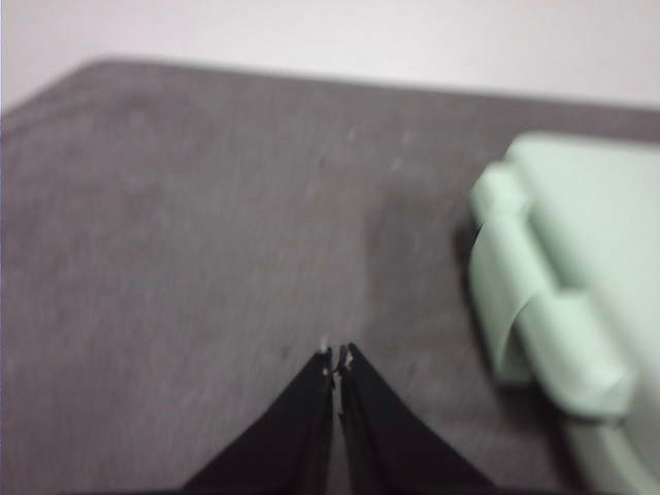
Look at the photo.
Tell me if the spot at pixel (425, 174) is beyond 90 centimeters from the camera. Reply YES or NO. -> NO
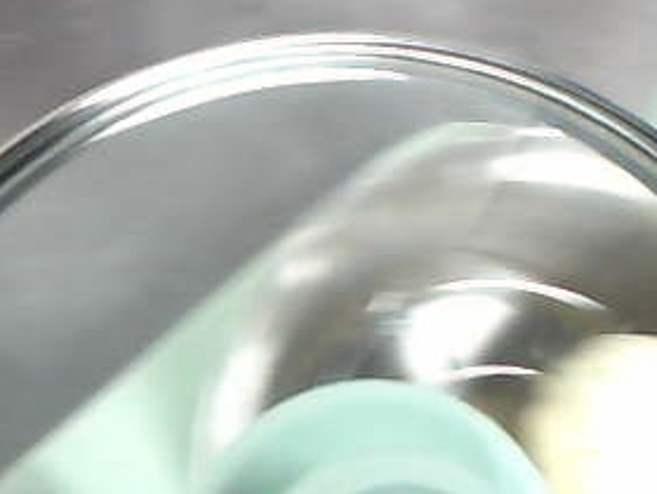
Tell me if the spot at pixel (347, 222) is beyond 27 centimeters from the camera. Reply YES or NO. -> NO
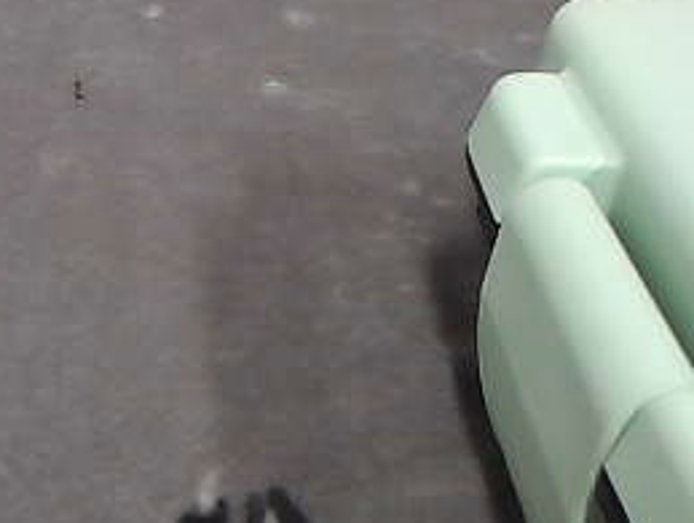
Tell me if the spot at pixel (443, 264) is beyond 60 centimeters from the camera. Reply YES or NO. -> NO
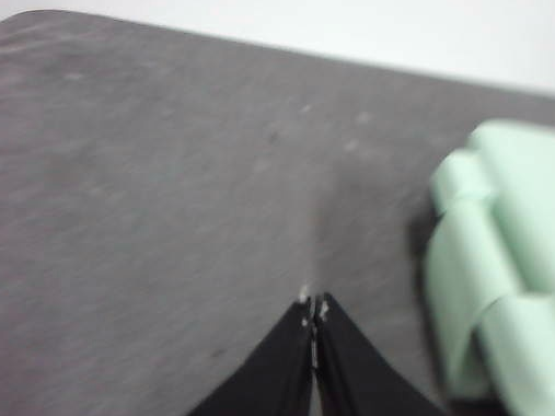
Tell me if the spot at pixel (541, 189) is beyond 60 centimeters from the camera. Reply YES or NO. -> NO
